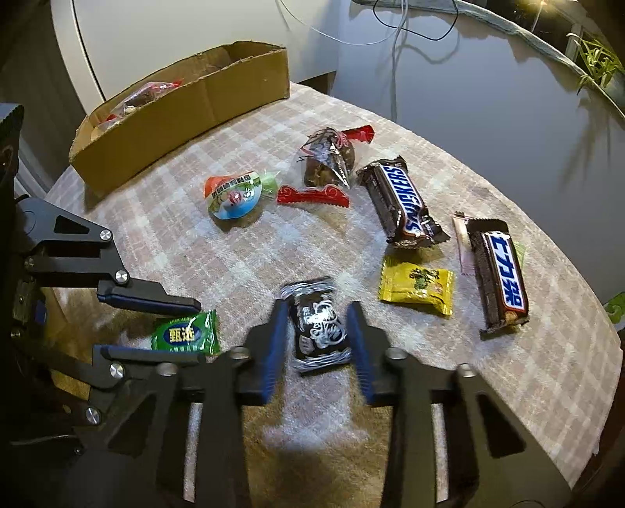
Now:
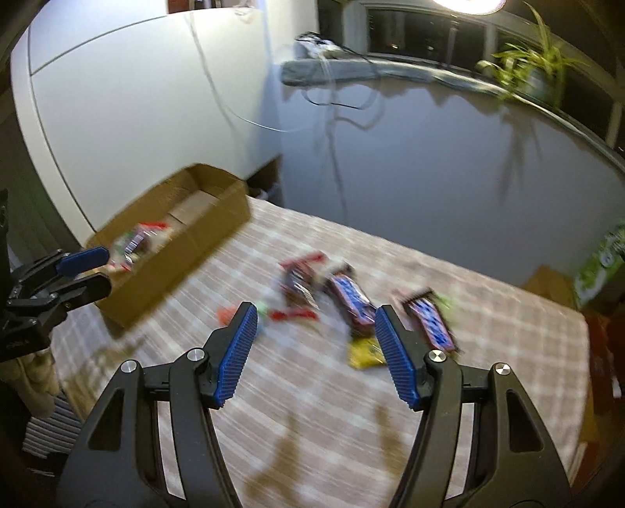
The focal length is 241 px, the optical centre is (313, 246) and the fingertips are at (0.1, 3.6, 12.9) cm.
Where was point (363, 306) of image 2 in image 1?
[415, 212]
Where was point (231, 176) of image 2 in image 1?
[272, 47]
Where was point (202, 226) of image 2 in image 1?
[224, 86]
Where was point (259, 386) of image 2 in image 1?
[225, 290]
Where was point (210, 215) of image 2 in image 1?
[236, 72]
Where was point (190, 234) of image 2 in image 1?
[206, 90]
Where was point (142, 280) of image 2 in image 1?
[133, 138]
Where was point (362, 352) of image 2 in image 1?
[402, 279]
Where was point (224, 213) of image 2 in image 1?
[255, 79]
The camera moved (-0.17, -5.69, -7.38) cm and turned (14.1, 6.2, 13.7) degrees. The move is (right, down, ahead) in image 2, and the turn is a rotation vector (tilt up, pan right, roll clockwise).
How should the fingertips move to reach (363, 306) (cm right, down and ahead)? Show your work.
In image 1: (415, 212)
Lens distortion: too large to triangulate
Depth ≈ 22.1 cm
Right of the camera ≈ 4.7 cm
Down from the camera ≈ 5.7 cm
Offset = (right, down, depth) - fingertips = (4.7, 5.7, 22.1) - (0.1, 3.6, 12.9) = (4.6, 2.1, 9.2) cm
Between the fingers? no
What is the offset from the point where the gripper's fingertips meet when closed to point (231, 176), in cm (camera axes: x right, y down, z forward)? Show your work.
In image 1: (272, 47)
Lens distortion: too large to triangulate
Depth ≈ 32.4 cm
Right of the camera ≈ -12.0 cm
Down from the camera ≈ -10.2 cm
Offset = (right, down, depth) - fingertips = (-12.0, -10.2, 32.4) - (0.1, 3.6, 12.9) = (-12.1, -13.8, 19.5) cm
Between the fingers? no
